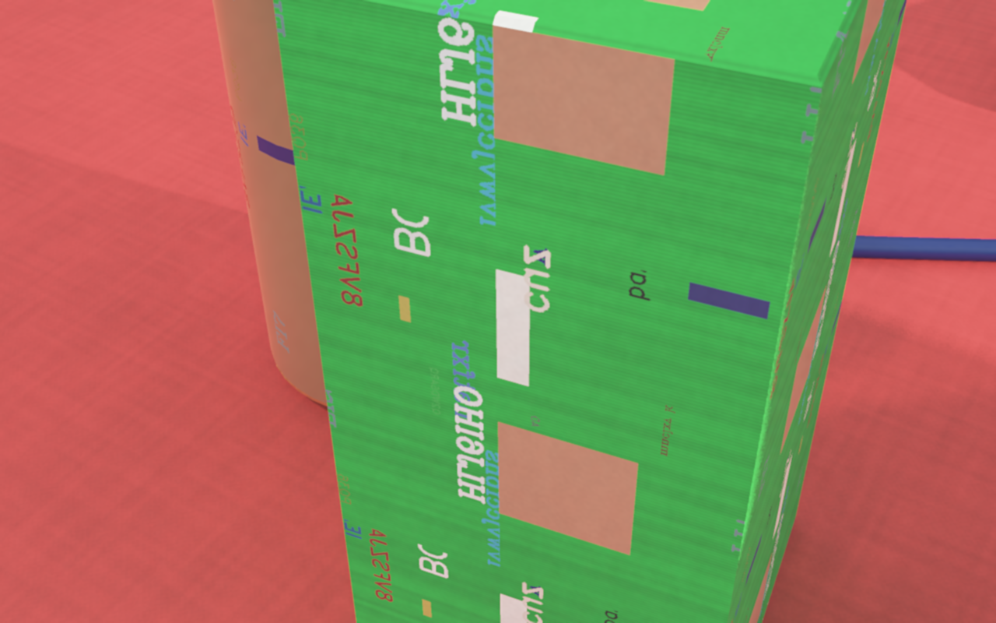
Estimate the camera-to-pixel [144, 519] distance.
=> about 28.9 centimetres
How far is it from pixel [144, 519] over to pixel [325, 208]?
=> about 15.4 centimetres
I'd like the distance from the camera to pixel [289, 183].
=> about 27.0 centimetres
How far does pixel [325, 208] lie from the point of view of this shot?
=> about 16.1 centimetres
